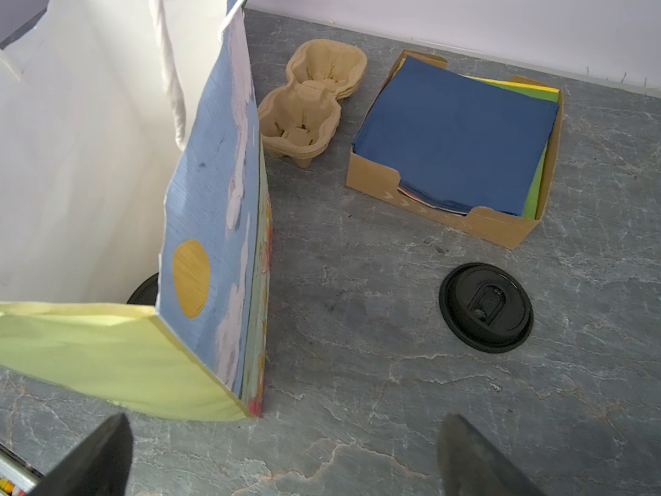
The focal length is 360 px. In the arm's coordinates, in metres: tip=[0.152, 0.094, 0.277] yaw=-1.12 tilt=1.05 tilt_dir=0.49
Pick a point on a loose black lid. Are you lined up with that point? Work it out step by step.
Loose black lid: at (487, 305)
Where the gripper would land, going straight down: (299, 468)
Gap right in the image: about 0.195 m
Gap up in the image: about 0.129 m
Image right, in the arm's axes = (cos(yaw), sin(yaw)) = (cos(-1.12), sin(-1.12)) = (0.436, -0.900)
Image up, in the arm's axes = (-sin(yaw), cos(yaw)) = (0.900, 0.436)
Move = gap right * image right + gap up * image up = 0.195 * (0.436, -0.900) + 0.129 * (0.900, 0.436) = (0.201, -0.119) m
New position = tip + move = (0.152, 0.094) + (0.201, -0.119) = (0.353, -0.025) m
Length of the move = sqrt(0.201^2 + (-0.119)^2) = 0.234 m
Lined up (within 0.02 m)? 0.234 >= 0.02, so no
